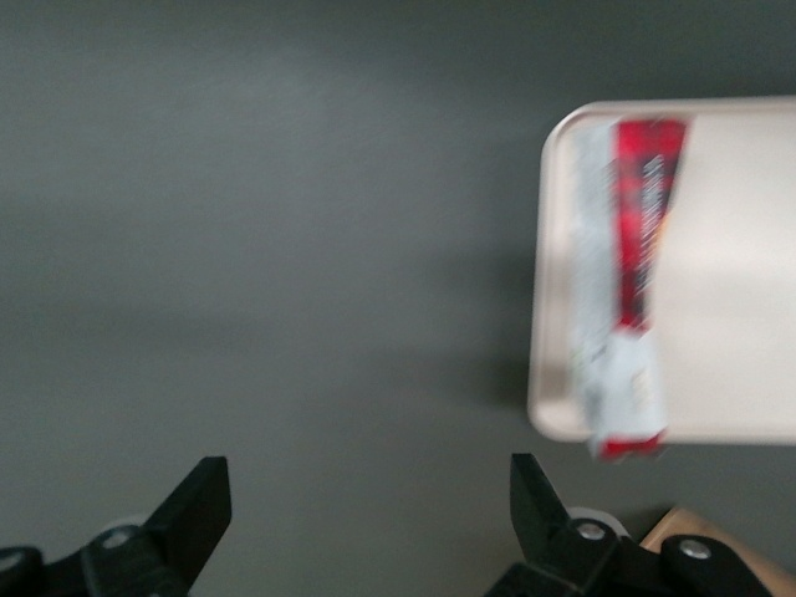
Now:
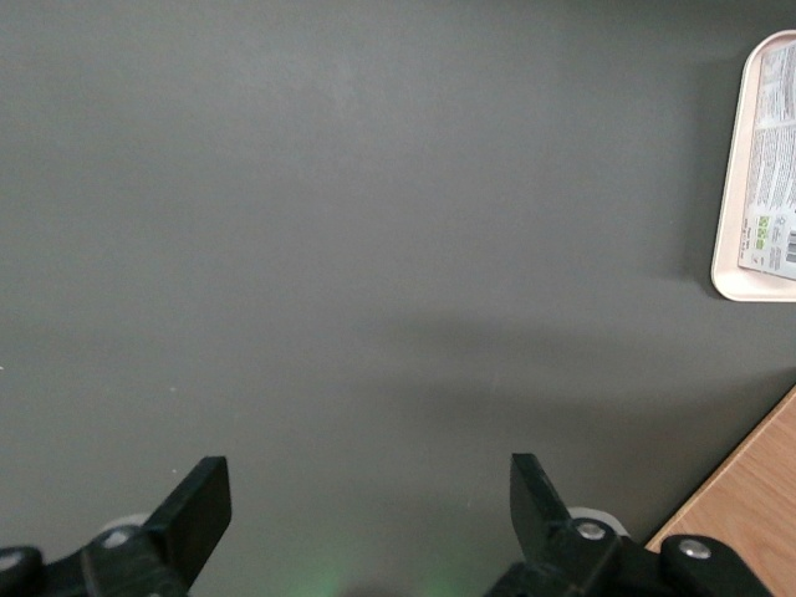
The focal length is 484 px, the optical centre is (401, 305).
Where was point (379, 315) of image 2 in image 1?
[142, 446]
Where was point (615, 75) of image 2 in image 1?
[382, 161]
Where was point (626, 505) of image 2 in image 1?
out of view
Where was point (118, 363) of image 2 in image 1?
out of view
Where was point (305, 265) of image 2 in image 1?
[46, 392]
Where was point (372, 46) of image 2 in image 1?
[76, 135]
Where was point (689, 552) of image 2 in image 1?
on the gripper
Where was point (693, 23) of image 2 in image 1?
[474, 93]
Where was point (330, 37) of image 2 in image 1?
[22, 125]
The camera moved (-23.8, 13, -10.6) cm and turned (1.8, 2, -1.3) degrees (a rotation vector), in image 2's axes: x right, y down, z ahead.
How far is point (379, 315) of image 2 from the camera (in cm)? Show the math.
Match in image 1: (142, 446)
Lens distortion: small
Without the rotation = (142, 446) rotated by (-1.8, -2, 1.3) degrees = (114, 459)
Parallax in x = 114 - 379 = -265 px
Pixels from centre = 114 - 401 = -287 px
Depth = (focal length × move right - pixels from centre × move ahead) / parallax = (484 × (-23.8) - (-287) × (-10.6)) / (-265) = (-11519.2 - 3042.2) / (-265) = -14561.4 / (-265) = 54.9 cm
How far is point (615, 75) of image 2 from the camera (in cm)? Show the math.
Match in image 1: (382, 161)
Lens distortion: small
Without the rotation = (382, 161) rotated by (-1.8, -2, 1.3) degrees = (368, 177)
Parallax in x = 368 - 615 = -247 px
Pixels from centre = 368 - 401 = -33 px
Depth = (focal length × move right - pixels from centre × move ahead) / parallax = (484 × (-23.8) - (-33) × (-10.6)) / (-247) = (-11519.2 - 349.8) / (-247) = -11869 / (-247) = 48.1 cm
